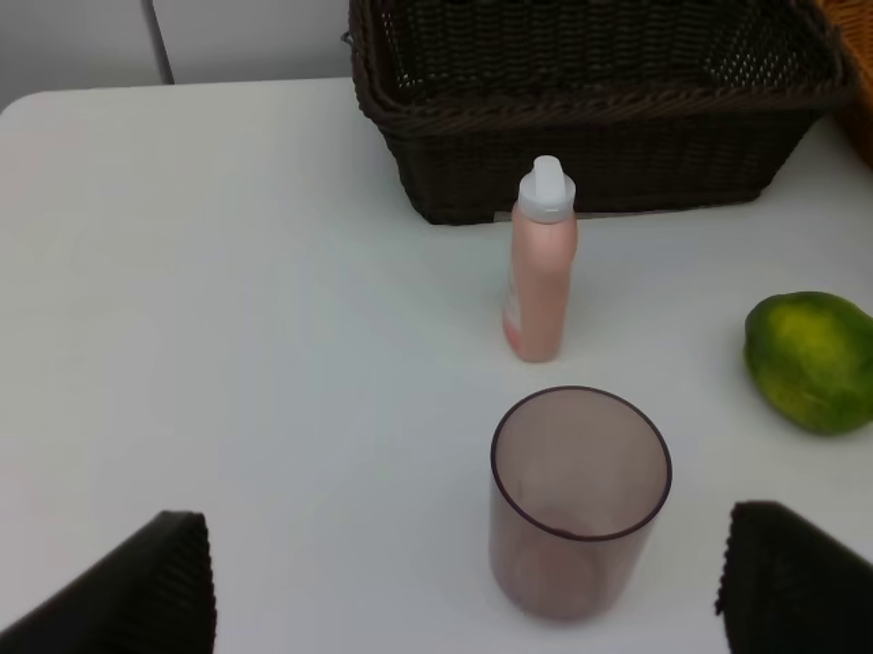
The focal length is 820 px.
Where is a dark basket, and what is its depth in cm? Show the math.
Location: (669, 102)
Edges: (364, 112), (827, 112)
Apparent span = 827 - 364 = 463 px
Physical span ≈ 26.6 cm
Depth = focal length × physical span / apparent span = 820 × 26.6 / 463 = 47.1 cm
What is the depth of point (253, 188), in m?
0.567
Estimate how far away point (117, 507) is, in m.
0.410
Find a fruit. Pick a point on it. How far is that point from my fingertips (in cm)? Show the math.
Where the fingertips would meet: at (466, 533), depth ≈ 12.4 cm
Fruit: at (808, 339), depth ≈ 41.4 cm
Forward = object depth - fingertip depth = 41.4 - 12.4 = 29.0 cm
Right of the fingertips ≈ 17.7 cm
Down from the fingertips ≈ -2.6 cm
Straight-line distance = √(forward² + right² + down²) = √(29.0² + 17.7² + (-2.6)²) = 34.1 cm
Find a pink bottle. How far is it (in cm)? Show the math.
Location: (543, 218)
Edges: (511, 256), (571, 262)
Apparent span = √((571 - 511)² + (262 - 256)²) = 60 px
Physical span ≈ 3.1 cm
Depth = focal length × physical span / apparent span = 820 × 3.1 / 60 = 42.4 cm
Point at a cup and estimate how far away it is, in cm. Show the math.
Location: (580, 462)
Edges: (579, 618), (582, 388)
Apparent span = √((582 - 579)² + (618 - 388)²) = 230 px
Physical span ≈ 10.3 cm
Depth = focal length × physical span / apparent span = 820 × 10.3 / 230 = 36.7 cm
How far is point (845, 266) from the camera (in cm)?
52.3
